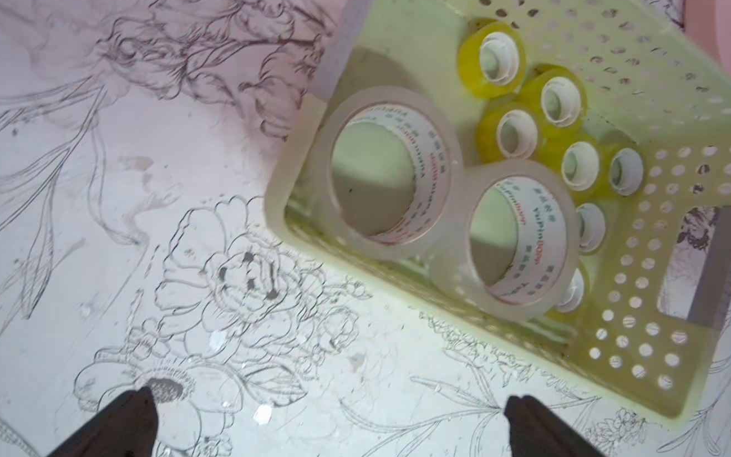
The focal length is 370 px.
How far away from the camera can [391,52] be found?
26.6cm

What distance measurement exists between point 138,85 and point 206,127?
0.151 feet

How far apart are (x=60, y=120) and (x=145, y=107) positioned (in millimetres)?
48

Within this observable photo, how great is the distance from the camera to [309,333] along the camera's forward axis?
26.0cm

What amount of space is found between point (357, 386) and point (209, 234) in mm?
144

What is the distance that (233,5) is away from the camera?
0.231 metres

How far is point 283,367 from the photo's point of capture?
0.255 metres

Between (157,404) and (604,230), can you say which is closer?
(157,404)

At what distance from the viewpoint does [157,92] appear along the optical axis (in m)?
0.219

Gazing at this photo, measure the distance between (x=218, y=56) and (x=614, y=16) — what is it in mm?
251

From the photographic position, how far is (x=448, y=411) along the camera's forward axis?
0.984 ft

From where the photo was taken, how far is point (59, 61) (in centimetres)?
19.9

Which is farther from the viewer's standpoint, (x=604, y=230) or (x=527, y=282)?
(x=604, y=230)

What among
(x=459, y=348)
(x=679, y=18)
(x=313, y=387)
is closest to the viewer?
(x=313, y=387)

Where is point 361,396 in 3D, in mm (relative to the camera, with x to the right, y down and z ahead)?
(-5, 111, 275)

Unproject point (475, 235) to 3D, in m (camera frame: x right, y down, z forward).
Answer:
(0.082, 0.004, 0.296)

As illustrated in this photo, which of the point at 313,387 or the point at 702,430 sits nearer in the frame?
the point at 313,387

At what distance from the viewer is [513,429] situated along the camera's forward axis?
0.107 m

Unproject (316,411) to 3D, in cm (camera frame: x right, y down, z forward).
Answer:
(-3.6, 11.8, 26.5)

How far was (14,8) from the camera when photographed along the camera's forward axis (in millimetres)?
190

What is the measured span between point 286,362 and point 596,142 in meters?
0.281

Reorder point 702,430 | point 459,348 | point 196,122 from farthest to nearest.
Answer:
point 702,430
point 459,348
point 196,122

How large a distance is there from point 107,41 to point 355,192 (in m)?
0.179
